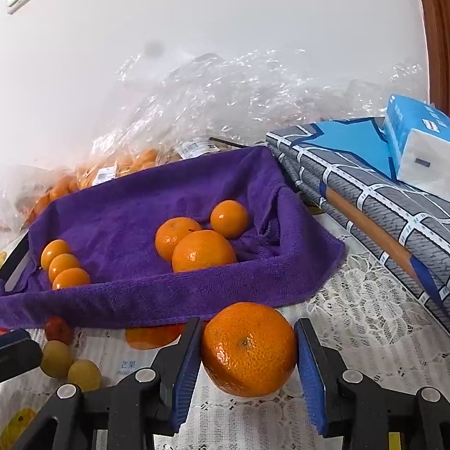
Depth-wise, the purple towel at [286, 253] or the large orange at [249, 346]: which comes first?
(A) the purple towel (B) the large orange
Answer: B
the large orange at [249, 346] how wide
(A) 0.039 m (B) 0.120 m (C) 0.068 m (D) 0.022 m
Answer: A
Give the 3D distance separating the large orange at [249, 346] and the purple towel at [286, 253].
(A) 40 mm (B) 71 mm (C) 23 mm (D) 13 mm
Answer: B
